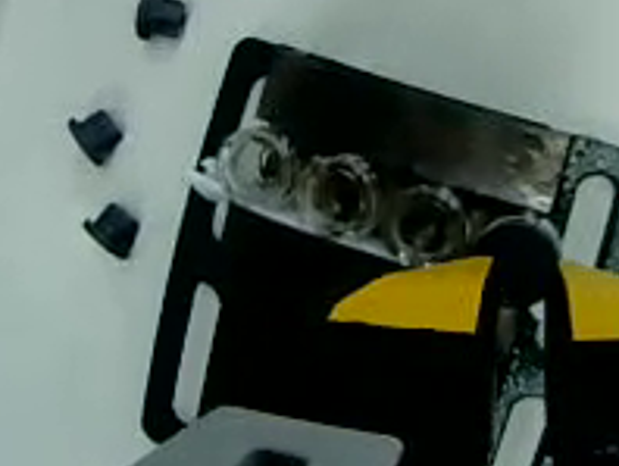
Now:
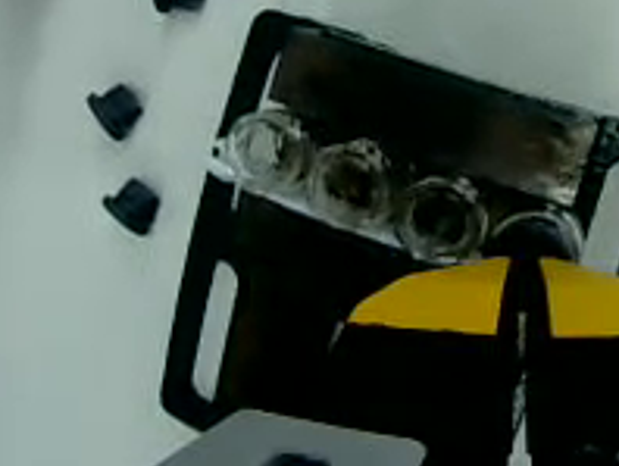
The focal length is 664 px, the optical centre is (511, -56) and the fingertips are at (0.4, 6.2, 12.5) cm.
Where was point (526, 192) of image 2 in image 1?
[506, 200]
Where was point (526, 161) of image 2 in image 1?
[505, 171]
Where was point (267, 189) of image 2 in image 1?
[256, 203]
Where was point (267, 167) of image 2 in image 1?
[254, 183]
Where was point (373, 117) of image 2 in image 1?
[357, 134]
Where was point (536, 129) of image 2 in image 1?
[513, 142]
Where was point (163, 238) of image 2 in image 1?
[143, 261]
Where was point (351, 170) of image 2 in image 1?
[340, 182]
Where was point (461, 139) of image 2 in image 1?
[442, 151]
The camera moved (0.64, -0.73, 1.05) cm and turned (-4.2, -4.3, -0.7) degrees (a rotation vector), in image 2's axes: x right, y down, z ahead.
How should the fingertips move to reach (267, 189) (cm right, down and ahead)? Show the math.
Match in image 1: (256, 203)
Lens distortion: large, but it mostly cancels out here
With the camera's turn undone = (256, 203) rotated by (4.2, 4.3, 0.7) degrees = (315, 140)
Parallax in y = 140 − 189 = -49 px
Pixels from centre = 140 − (-56) = 196 px
Depth = (focal length × move down − pixels from centre × move ahead) / parallax = (664 × (-0.73) − 196 × 1.05) / (-49) = (-484.72 − 205.8) / (-49) = -690.52 / (-49) = 14.1 cm
Right of the camera ≈ -5.7 cm
Down from the camera ≈ 5.8 cm
Offset = (right, down, depth) − fingertips = (-5.7, 5.8, 14.1) − (0.4, 6.2, 12.5) = (-6.1, -0.4, 1.6) cm
Between the fingers? no
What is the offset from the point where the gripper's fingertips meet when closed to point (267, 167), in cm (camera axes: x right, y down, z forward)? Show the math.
Match in image 1: (254, 183)
Lens distortion: large, but it mostly cancels out here
With the camera's turn undone = (254, 183) rotated by (4.2, 4.3, 0.7) degrees = (312, 121)
Parallax in y = 121 − 167 = -46 px
Pixels from centre = 121 − (-56) = 177 px
Depth = (focal length × move down − pixels from centre × move ahead) / parallax = (664 × (-0.73) − 177 × 1.05) / (-46) = (-484.72 − 185.85) / (-46) = -670.57 / (-46) = 14.6 cm
Right of the camera ≈ -5.9 cm
Down from the camera ≈ 5.4 cm
Offset = (right, down, depth) − fingertips = (-5.9, 5.4, 14.6) − (0.4, 6.2, 12.5) = (-6.3, -0.8, 2.1) cm
Between the fingers? no
